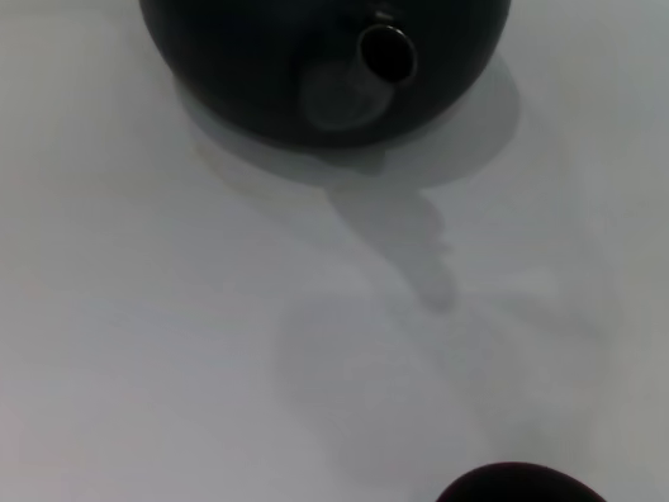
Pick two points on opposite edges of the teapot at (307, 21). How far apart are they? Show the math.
True span ≈ 12.2 cm
Edge pixels: (145, 21), (504, 21)
Apparent span = 504 - 145 = 359 px
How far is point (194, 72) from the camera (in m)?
0.251
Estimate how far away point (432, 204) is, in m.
0.272
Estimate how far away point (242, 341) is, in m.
0.226
